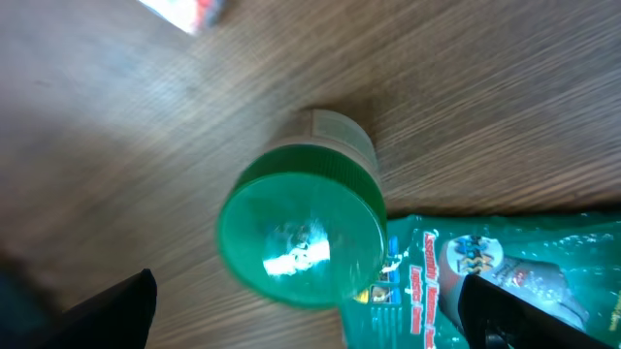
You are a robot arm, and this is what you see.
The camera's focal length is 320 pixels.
Along the camera's viewing axis, the spot at (342, 160) is 117 mm out.
Between the spot at (114, 31) and the spot at (618, 178), the distance is 295 mm.
The scene depth at the spot at (114, 31) is 174 mm.
The spot at (245, 111) lies at roughly 186 mm from the camera.
The distance between the lens and the spot at (276, 292) is 129 mm.
The spot at (113, 114) sits 197 mm from the camera.
The distance separating the spot at (138, 99) and the spot at (113, 114) is roughly 22 mm.
